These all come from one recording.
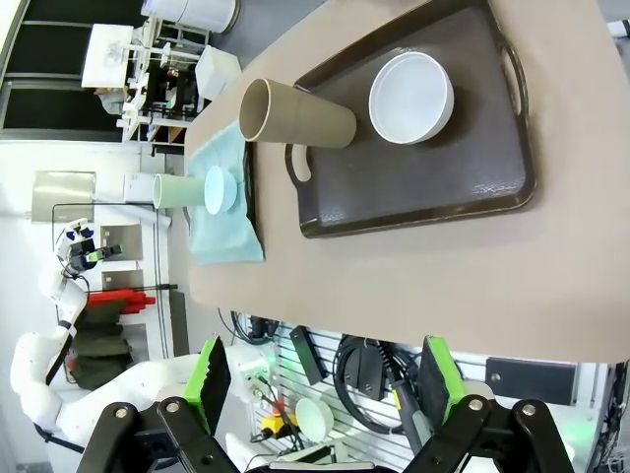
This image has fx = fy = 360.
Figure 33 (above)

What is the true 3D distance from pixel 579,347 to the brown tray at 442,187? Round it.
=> 26 cm
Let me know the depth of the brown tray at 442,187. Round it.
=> 44 cm
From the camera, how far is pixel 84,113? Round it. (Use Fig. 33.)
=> 304 cm
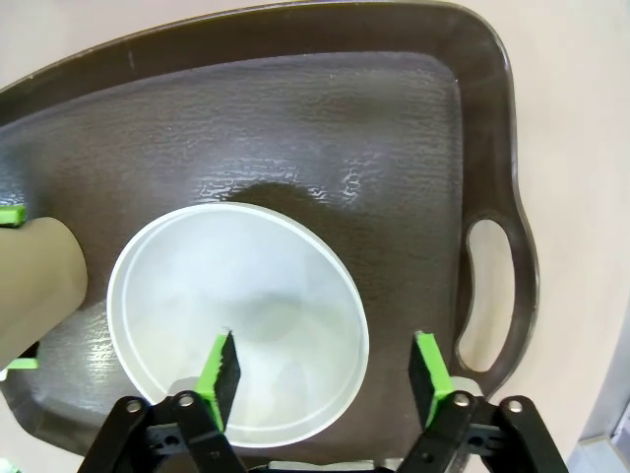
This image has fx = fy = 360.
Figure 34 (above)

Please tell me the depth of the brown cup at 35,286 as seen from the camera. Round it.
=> 16 cm
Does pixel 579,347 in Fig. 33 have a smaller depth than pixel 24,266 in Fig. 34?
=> No
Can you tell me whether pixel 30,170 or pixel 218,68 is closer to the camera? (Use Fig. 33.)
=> Pixel 218,68
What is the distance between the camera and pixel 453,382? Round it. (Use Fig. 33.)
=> 10 cm
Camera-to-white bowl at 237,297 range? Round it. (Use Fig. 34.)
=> 18 cm
